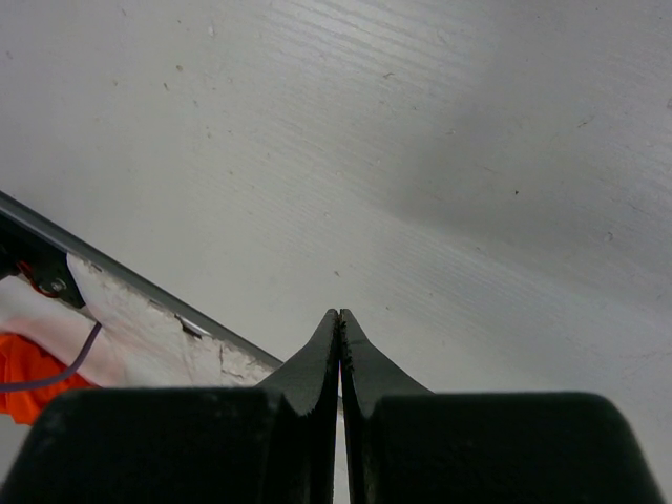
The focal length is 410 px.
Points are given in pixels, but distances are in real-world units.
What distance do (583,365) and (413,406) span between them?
0.179 meters

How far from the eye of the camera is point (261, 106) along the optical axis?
0.176m

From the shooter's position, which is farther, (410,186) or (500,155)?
(410,186)

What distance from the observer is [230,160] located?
0.668 ft

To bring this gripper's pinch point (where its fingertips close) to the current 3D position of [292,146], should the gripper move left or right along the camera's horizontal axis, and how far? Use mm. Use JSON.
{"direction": "left", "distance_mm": 21}

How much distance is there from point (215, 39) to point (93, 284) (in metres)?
0.271

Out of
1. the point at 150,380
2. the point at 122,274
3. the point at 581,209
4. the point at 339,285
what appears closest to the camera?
the point at 581,209

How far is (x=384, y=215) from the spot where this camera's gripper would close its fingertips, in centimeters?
5.2

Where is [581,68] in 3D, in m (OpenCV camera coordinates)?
(0.068, -0.055, 0.117)

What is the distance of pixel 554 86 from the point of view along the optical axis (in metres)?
0.123

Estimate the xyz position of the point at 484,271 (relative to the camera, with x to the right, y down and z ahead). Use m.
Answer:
(0.059, 0.005, 0.174)

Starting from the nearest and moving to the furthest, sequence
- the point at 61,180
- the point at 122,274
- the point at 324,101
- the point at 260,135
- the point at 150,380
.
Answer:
1. the point at 324,101
2. the point at 260,135
3. the point at 61,180
4. the point at 122,274
5. the point at 150,380

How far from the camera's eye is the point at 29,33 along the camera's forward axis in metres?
0.217

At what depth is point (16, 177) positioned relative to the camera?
12.84 inches

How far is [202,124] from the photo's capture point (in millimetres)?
198

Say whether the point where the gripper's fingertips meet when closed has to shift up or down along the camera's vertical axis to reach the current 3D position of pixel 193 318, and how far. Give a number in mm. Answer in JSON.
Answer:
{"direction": "down", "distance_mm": 29}

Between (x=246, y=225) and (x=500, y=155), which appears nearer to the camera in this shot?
(x=500, y=155)

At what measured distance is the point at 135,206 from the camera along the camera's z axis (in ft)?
0.880

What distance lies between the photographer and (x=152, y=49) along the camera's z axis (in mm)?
185

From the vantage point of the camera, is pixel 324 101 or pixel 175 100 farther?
pixel 175 100

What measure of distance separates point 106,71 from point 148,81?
29mm

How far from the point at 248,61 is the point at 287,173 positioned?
0.050 metres

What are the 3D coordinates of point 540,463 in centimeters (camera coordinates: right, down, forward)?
(1.5, 1.5, 3.0)

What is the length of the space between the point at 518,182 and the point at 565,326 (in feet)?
0.224

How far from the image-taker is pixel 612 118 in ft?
0.396

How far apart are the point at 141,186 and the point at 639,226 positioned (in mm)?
254

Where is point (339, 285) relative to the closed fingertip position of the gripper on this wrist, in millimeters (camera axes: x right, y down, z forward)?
(-1, -4, 72)
